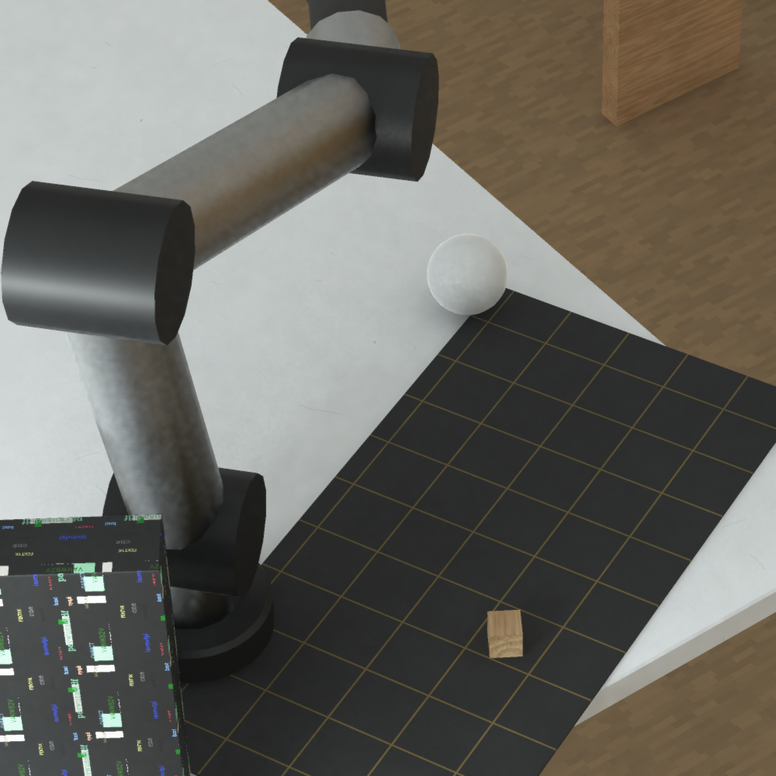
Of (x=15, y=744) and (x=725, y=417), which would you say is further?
(x=725, y=417)

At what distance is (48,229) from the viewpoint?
204.1 cm

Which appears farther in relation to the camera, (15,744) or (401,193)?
(401,193)

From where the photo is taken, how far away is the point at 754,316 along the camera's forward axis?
4.054 m

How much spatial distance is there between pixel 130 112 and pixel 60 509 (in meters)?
0.496

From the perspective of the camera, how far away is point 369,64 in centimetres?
232.5

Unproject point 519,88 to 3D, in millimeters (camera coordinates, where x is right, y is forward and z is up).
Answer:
(176, 4397, 401)

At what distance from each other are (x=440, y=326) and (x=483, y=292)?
0.056 m

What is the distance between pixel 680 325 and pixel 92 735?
1.952m

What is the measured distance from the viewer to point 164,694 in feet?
7.134

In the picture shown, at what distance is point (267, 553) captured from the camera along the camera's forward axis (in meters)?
2.523

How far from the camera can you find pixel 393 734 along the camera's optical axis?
93.83 inches

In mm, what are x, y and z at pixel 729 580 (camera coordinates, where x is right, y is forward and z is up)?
(259, 2488, -146)

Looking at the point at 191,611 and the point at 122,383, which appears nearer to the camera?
the point at 122,383

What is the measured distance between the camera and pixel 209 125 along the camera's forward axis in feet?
9.539

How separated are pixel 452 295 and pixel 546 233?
1.519 m

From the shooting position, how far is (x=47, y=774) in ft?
7.310
